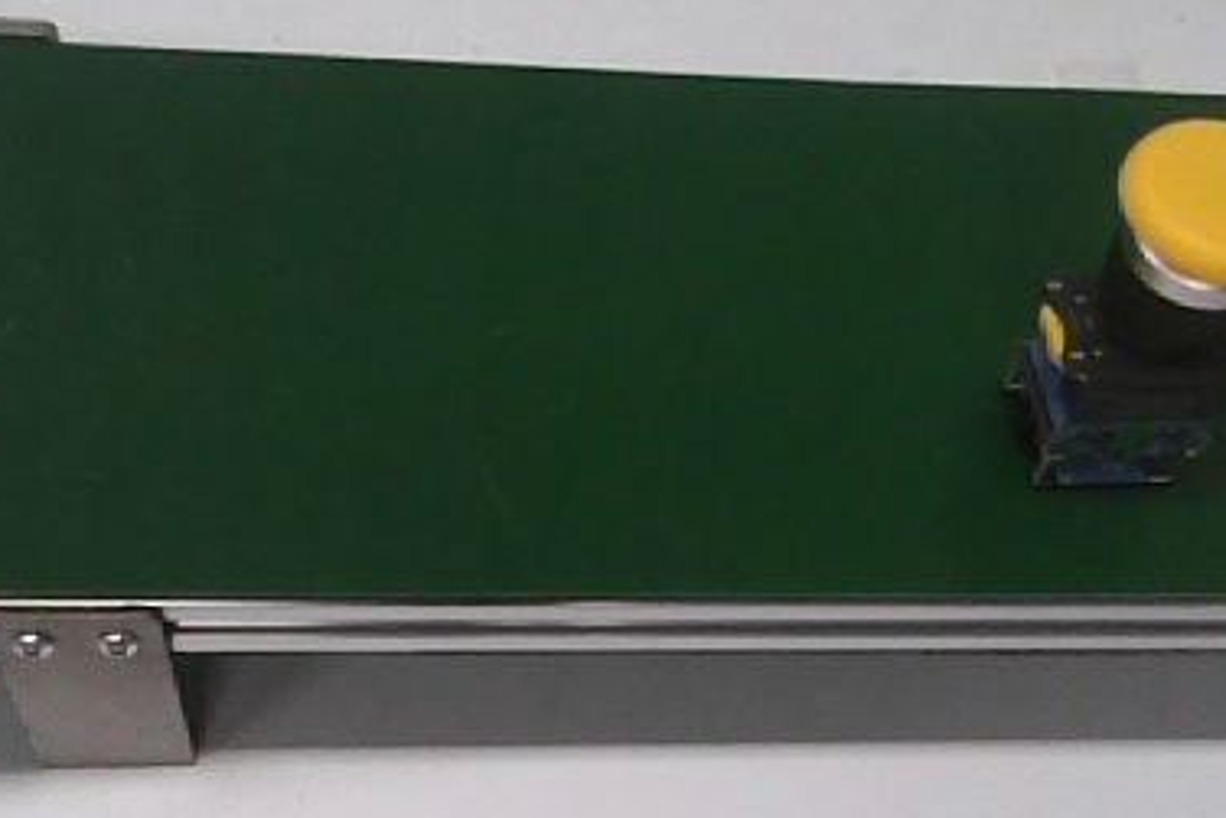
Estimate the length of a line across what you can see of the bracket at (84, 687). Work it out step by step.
Physical span ≈ 3.3 cm
Edge pixels: (8, 687), (177, 687)
Apparent span = 177 - 8 = 169 px
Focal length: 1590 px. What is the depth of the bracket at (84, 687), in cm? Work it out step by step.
Distance from the camera = focal length · physical span / apparent span = 1590 · 3.3 / 169 = 31.0 cm
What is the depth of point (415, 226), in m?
0.36
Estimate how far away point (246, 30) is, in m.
0.48
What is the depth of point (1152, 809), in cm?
38.7
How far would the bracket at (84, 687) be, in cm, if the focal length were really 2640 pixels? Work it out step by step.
Distance from the camera = focal length · physical span / apparent span = 2640 · 3.3 / 169 = 51.6 cm
